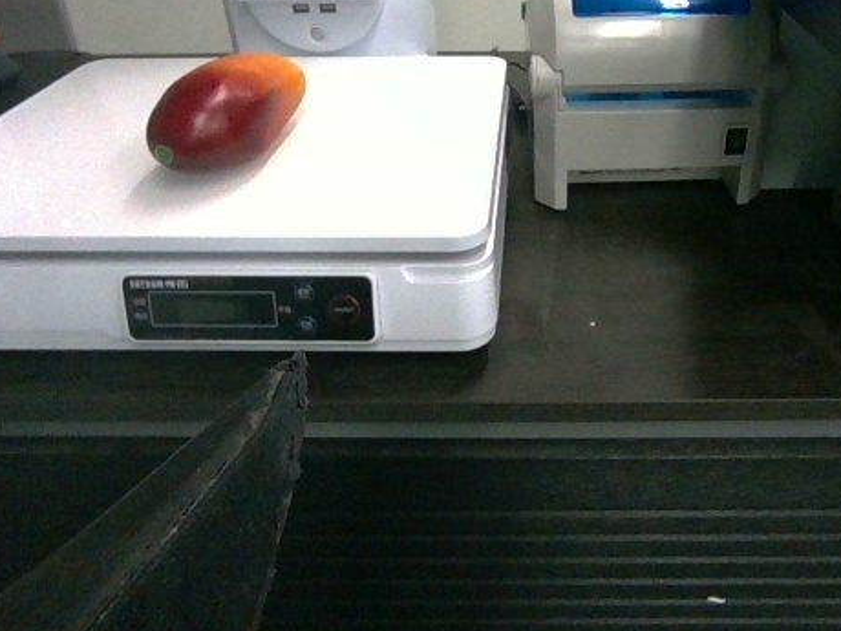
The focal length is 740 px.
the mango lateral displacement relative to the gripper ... 18 cm to the left.
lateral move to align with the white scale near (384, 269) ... 9 cm to the left.
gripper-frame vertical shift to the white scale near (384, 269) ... 14 cm down.
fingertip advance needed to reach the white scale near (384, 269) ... 23 cm.
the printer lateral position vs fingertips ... 7 cm to the right.
